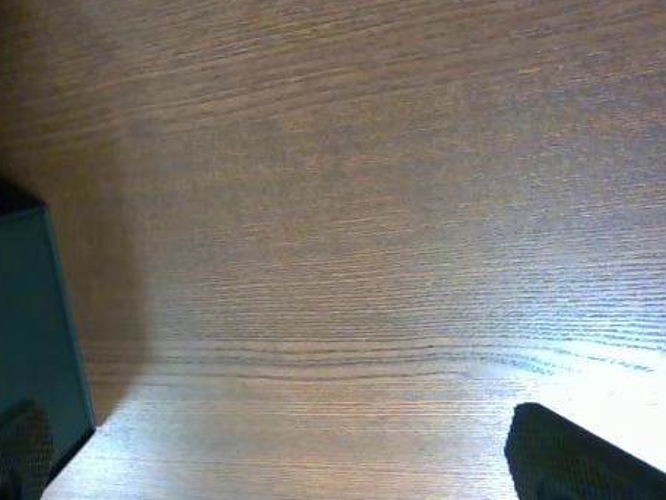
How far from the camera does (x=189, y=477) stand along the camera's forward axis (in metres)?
0.349

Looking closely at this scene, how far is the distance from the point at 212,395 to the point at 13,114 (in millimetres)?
226

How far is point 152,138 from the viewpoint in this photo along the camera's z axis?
273 millimetres

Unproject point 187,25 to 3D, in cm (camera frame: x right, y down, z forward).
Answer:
(-8.0, -12.3, 25.2)

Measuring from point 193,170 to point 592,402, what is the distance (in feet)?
0.886

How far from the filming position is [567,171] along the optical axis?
0.835ft

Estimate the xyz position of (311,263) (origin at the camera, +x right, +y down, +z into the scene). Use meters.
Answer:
(-0.013, 0.008, 0.285)

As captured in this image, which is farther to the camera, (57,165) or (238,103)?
(57,165)

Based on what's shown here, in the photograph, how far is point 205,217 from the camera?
0.933ft

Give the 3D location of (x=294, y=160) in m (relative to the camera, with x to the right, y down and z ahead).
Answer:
(-0.022, -0.051, 0.268)

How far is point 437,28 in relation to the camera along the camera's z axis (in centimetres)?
24.1

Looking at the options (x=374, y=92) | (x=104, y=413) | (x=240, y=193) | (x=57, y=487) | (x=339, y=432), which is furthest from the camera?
(x=57, y=487)

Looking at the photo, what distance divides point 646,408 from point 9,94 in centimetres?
42.3

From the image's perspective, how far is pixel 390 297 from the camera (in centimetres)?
28.6

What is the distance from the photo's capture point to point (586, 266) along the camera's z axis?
268 millimetres

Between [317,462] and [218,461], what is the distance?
75mm

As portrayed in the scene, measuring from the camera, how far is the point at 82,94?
0.886ft

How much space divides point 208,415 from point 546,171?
0.264 metres

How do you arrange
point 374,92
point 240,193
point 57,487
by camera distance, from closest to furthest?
point 374,92 → point 240,193 → point 57,487

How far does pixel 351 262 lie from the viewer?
282 millimetres

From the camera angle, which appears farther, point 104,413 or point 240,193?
point 104,413

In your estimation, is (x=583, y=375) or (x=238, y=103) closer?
(x=238, y=103)

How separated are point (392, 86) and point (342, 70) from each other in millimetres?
27
